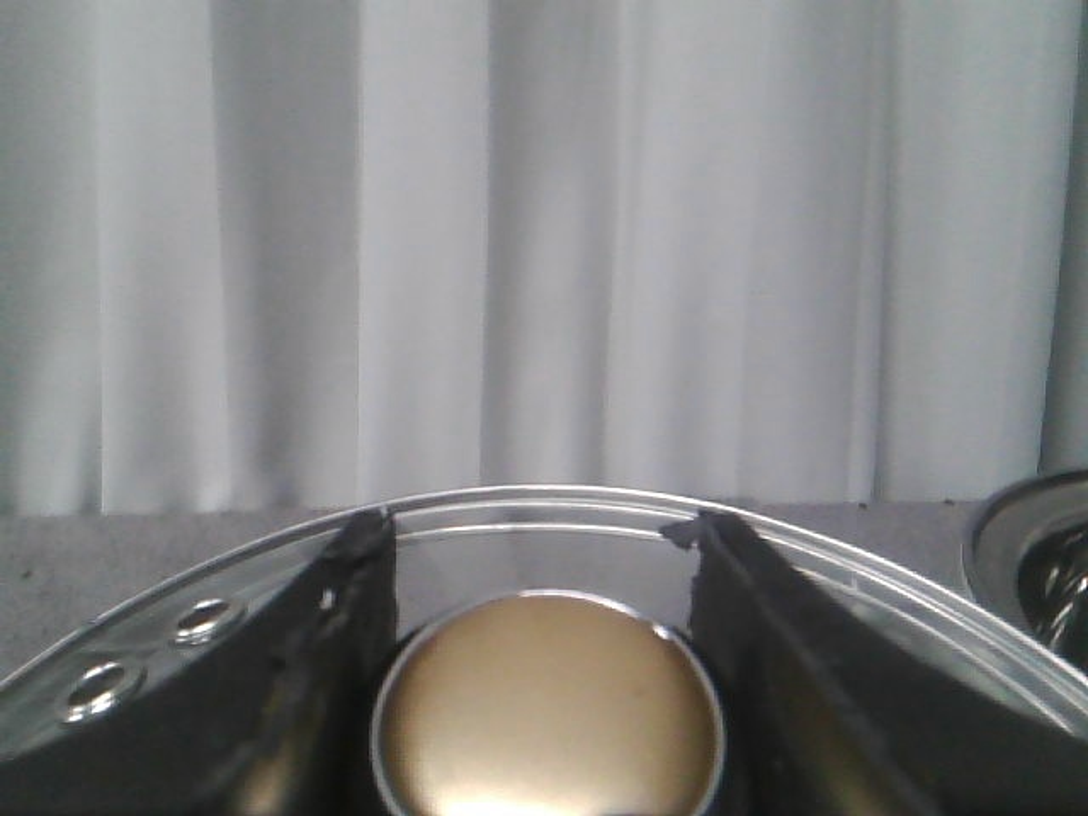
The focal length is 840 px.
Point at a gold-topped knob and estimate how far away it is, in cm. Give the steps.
Pixel: (534, 704)
Edges: (378, 702), (716, 702)
Size in pixels = 716 − 378 = 338 px
Real size ≈ 3.7 cm
Depth = focal length × real size / size in pixels = 840 × 3.7 / 338 = 9.2 cm
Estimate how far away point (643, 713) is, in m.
0.090
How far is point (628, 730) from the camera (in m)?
0.089
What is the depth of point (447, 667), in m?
0.095
